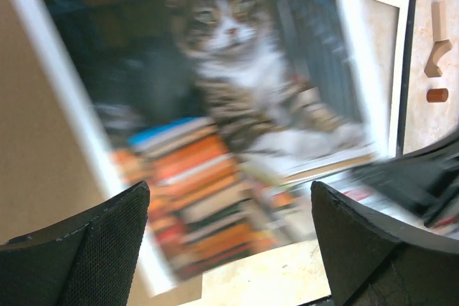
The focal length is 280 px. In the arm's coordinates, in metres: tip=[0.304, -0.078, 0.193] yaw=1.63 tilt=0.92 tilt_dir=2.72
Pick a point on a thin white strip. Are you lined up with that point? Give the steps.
Thin white strip: at (57, 65)
Going straight down, the gripper lands at: (146, 158)
Error right in the picture ≈ -0.080 m
Error up in the picture ≈ 0.090 m
Picture right, in the arm's axes = (cos(yaw), sin(yaw)) = (cos(1.63), sin(1.63)) = (-0.059, 0.998)
Picture up, in the arm's axes = (-sin(yaw), cos(yaw)) = (-0.998, -0.059)
Move = error right × picture right + error up × picture up = -0.080 × (-0.059, 0.998) + 0.090 × (-0.998, -0.059) = (-0.085, -0.085) m
New position = tip + move = (0.304, -0.078) + (-0.085, -0.085) = (0.219, -0.163) m
Length of the move = √((-0.085)² + (-0.085)²) = 0.120 m
Lined up (within 0.02 m)? 0.120 ≥ 0.02, so no
